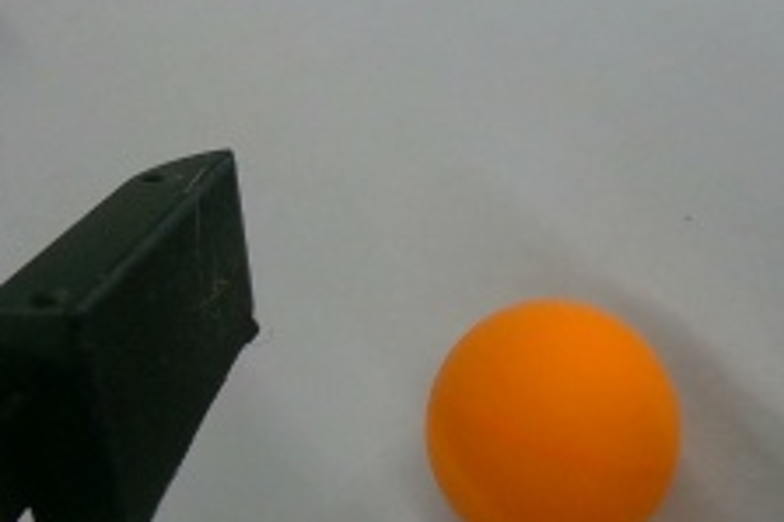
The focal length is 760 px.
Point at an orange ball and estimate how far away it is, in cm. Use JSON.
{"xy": [551, 408], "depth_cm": 10.8}
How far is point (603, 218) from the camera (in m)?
0.16
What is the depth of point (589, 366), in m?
0.11
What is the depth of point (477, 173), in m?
0.17
